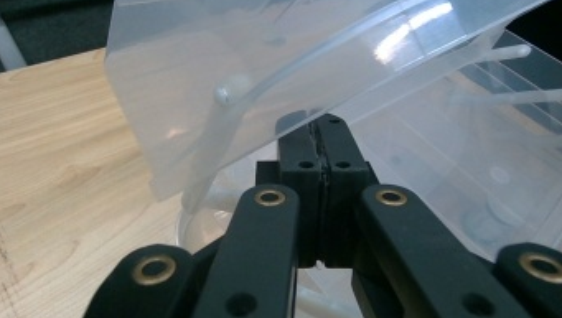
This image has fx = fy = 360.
Question: So how far away from us is point (126,216) in this picture? I need it in centimeters. Number only.
Answer: 31.8

Question: Find the depth of point (15,30). I need it in centimeters. Number only.
Answer: 144.6

Question: whats closer to the camera point (46,300) or point (312,155)
Answer: point (312,155)

